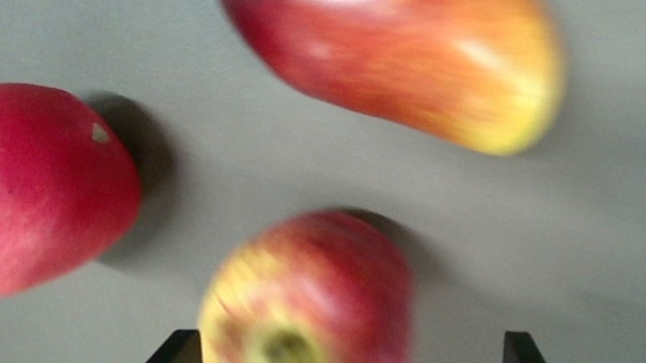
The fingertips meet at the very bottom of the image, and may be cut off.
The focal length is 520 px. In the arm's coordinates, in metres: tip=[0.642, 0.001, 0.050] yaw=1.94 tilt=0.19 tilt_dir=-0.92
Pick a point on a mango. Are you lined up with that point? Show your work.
Mango: at (383, 5)
Going straight down, the gripper lands at: (352, 360)
Gap right in the image ≈ 0.013 m
Gap up in the image ≈ 0.108 m
Image right, in the arm's axes = (cos(yaw), sin(yaw)) = (cos(1.94), sin(1.94)) = (-0.361, 0.933)
Image up, in the arm's axes = (-sin(yaw), cos(yaw)) = (-0.933, -0.361)
Move = gap right * image right + gap up * image up = 0.013 * (-0.361, 0.933) + 0.108 * (-0.933, -0.361) = (-0.105, -0.027) m
Goal = tip + move = (0.642, 0.001) + (-0.105, -0.027) = (0.537, -0.026) m
Length of the move = sqrt((-0.105)^2 + (-0.027)^2) = 0.108 m
Lined up (within 0.02 m)? 0.108 >= 0.02, so no
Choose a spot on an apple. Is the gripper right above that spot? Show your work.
Apple: at (307, 327)
Going straight down, the gripper lands at: (352, 360)
Gap right in the image ≈ -0.011 m
Gap up in the image ≈ 0.015 m
Image right, in the arm's axes = (cos(yaw), sin(yaw)) = (cos(1.94), sin(1.94)) = (-0.361, 0.933)
Image up, in the arm's axes = (-sin(yaw), cos(yaw)) = (-0.933, -0.361)
Move = gap right * image right + gap up * image up = -0.011 * (-0.361, 0.933) + 0.015 * (-0.933, -0.361) = (-0.010, -0.016) m
Goal = tip + move = (0.642, 0.001) + (-0.010, -0.016) = (0.632, -0.015) m
Length of the move = sqrt((-0.010)^2 + (-0.016)^2) = 0.019 m
Lined up (within 0.02 m)? 0.019 < 0.02, so yes
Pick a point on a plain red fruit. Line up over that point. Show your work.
Plain red fruit: at (31, 185)
Going straight down, the gripper lands at: (352, 360)
Gap right in the image ≈ -0.106 m
Gap up in the image ≈ 0.056 m
Image right, in the arm's axes = (cos(yaw), sin(yaw)) = (cos(1.94), sin(1.94)) = (-0.361, 0.933)
Image up, in the arm's axes = (-sin(yaw), cos(yaw)) = (-0.933, -0.361)
Move = gap right * image right + gap up * image up = -0.106 * (-0.361, 0.933) + 0.056 * (-0.933, -0.361) = (-0.014, -0.119) m
Goal = tip + move = (0.642, 0.001) + (-0.014, -0.119) = (0.628, -0.118) m
Length of the move = sqrt((-0.014)^2 + (-0.119)^2) = 0.120 m
Lined up already (within 0.02 m)? 0.120 >= 0.02, so no
